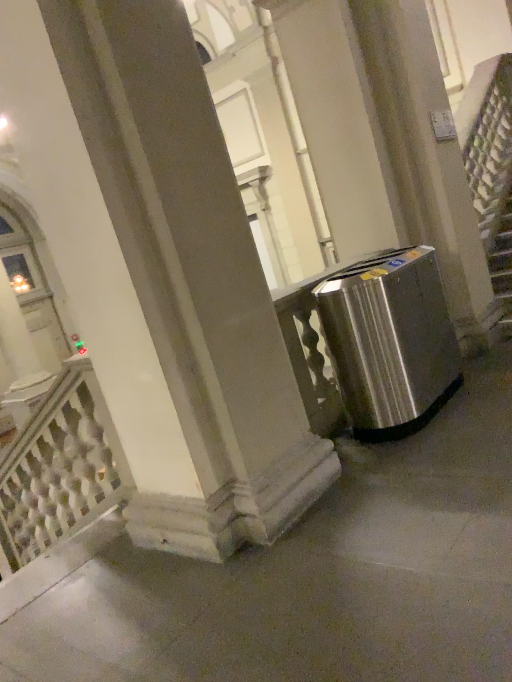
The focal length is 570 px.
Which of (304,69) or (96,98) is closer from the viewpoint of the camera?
(96,98)

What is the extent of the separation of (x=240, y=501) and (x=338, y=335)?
118 cm

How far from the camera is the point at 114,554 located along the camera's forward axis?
9.96 ft

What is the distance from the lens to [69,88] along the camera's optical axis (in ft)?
8.15

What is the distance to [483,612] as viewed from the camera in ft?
6.10

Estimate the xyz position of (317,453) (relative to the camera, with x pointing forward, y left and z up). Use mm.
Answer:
(3102, -342, -651)

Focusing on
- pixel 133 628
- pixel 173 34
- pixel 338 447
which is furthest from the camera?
pixel 338 447

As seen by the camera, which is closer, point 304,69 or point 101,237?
point 101,237

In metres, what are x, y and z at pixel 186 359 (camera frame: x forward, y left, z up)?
(2.73, 0.33, -0.13)

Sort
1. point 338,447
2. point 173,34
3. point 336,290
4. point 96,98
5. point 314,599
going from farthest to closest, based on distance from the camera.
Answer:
point 338,447, point 336,290, point 173,34, point 96,98, point 314,599

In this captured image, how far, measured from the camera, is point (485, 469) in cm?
274

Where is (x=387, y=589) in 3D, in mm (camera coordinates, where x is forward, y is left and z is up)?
(2119, -492, -952)

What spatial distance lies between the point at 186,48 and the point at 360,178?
2114 mm

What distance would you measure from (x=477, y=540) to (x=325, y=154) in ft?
11.1

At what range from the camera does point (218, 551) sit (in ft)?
8.79

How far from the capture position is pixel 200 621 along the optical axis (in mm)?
2270

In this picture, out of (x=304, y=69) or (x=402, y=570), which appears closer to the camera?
(x=402, y=570)

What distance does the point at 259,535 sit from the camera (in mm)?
2670

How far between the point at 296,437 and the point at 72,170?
5.72 feet

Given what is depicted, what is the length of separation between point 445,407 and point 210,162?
2146 millimetres

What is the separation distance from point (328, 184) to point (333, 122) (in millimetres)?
491

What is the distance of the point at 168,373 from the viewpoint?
8.61ft

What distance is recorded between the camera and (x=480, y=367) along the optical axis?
13.8 feet
